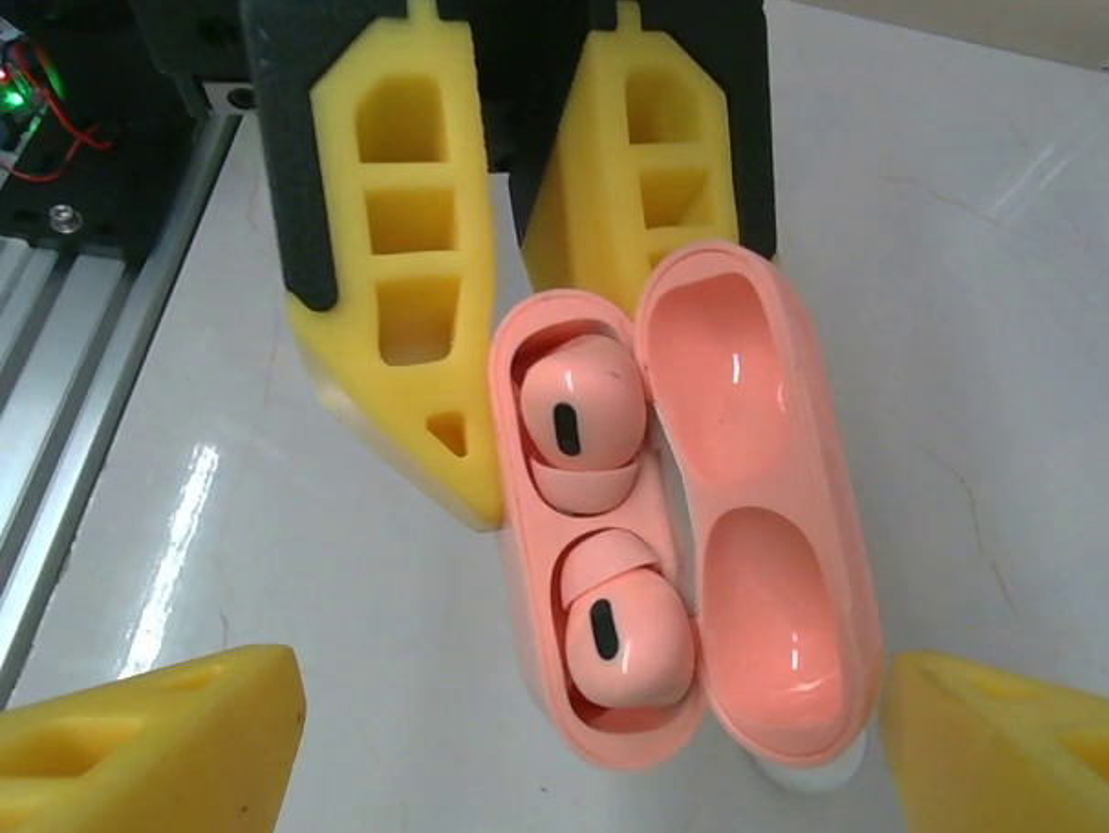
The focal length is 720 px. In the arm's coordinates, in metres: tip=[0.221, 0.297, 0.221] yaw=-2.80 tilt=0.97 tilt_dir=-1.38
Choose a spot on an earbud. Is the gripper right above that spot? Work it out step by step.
Earbud: pixel (628, 630)
Spot straight below the gripper: (592, 681)
Gap right in the picture ≈ 0.000 m
Gap up in the picture ≈ 0.003 m
Picture right, in the arm's axes = (cos(yaw), sin(yaw)) = (cos(-2.80), sin(-2.80)) = (-0.942, -0.335)
Picture up, in the arm's axes = (-sin(yaw), cos(yaw)) = (0.335, -0.942)
Move = gap right × picture right + gap up × picture up = 0.000 × (-0.942, -0.335) + 0.003 × (0.335, -0.942) = (0.001, -0.003) m
Target = tip + move = (0.221, 0.297) + (0.001, -0.003) = (0.222, 0.294) m
Length of the move = √(0.001² + (-0.003)²) = 0.003 m
Lined up (within 0.02 m)? 0.003 < 0.02, so yes
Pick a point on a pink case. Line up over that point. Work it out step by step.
Pink case: pixel (721, 341)
Spot straight below the gripper: (592, 681)
Gap right in the picture ≈ 0.008 m
Gap up in the picture ≈ 0.035 m
Picture right, in the arm's axes = (cos(yaw), sin(yaw)) = (cos(-2.80), sin(-2.80)) = (-0.942, -0.335)
Picture up, in the arm's axes = (-sin(yaw), cos(yaw)) = (0.335, -0.942)
Move = gap right × picture right + gap up × picture up = 0.008 × (-0.942, -0.335) + 0.035 × (0.335, -0.942) = (0.004, -0.036) m
Target = tip + move = (0.221, 0.297) + (0.004, -0.036) = (0.225, 0.261) m
Length of the move = √(0.004² + (-0.036)²) = 0.036 m
Already lined up (within 0.02 m)? 0.036 ≥ 0.02, so no
